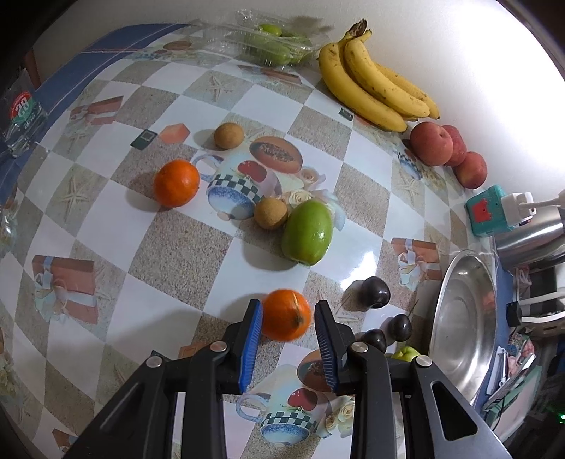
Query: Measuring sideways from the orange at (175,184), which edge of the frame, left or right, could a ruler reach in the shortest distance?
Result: left
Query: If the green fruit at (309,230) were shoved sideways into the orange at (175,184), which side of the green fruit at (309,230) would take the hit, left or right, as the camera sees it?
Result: left
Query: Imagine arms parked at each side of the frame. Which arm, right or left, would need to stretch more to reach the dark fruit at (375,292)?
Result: left
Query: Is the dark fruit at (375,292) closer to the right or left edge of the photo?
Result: right
